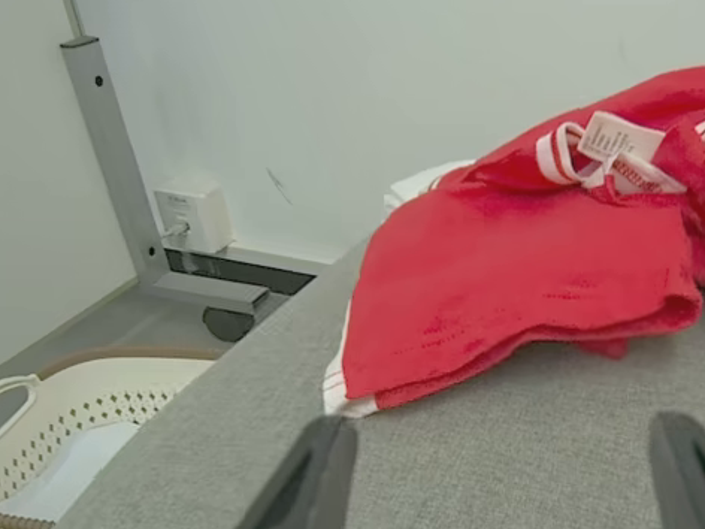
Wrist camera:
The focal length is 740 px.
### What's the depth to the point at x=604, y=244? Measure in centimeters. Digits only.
27.5

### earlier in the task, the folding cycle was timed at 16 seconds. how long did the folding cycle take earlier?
it took 16 seconds.

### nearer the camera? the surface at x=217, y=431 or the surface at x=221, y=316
surface at x=217, y=431

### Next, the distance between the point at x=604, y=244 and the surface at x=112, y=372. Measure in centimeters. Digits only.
59.0

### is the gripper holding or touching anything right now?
it doesn't look like it's holding anything

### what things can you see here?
i can see a red garment with a white tag, a grey surface, a cream basket, a metal frame with a wheel, a white box with a plug, and two gripper fingers.

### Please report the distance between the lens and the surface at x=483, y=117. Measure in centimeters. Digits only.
81.6

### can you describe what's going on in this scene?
a red piece of clothing with white trim lies crumpled on a grey fabric-like surface, with a white tag showing. behind it there's a pale wall, a grey metal frame with a wheel, and a white box with a cable plugged in. a cream basket sits at the lower left, and two dark gripper fingers show at the bottom.

